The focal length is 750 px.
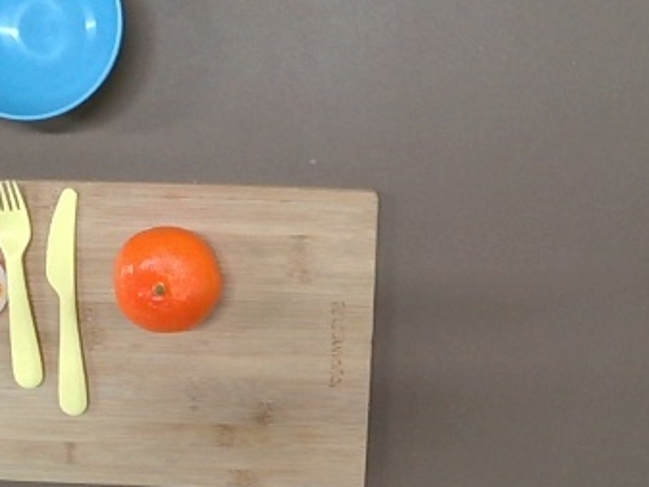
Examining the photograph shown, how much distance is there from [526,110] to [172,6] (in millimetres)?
272

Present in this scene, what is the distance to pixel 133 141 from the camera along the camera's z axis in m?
0.557

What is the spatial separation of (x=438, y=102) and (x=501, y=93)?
1.86 inches

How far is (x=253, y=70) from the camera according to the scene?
55.2 centimetres

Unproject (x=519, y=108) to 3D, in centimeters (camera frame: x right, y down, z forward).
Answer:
(14.4, -10.0, 56.1)

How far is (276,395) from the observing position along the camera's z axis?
578 millimetres

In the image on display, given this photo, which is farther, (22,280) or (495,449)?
(495,449)

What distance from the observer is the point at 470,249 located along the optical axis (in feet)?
1.885

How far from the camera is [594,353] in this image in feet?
1.932

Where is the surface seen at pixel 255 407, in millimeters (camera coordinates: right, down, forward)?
(-54, 128, 579)

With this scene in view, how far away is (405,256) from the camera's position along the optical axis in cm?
57.4

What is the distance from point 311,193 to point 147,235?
0.406 feet

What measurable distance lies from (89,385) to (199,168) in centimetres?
18.9

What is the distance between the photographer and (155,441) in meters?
0.580

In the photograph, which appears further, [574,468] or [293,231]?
[574,468]

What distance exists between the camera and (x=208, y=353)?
571 mm

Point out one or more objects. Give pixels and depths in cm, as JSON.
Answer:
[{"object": "board", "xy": [232, 410], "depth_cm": 57.9}]
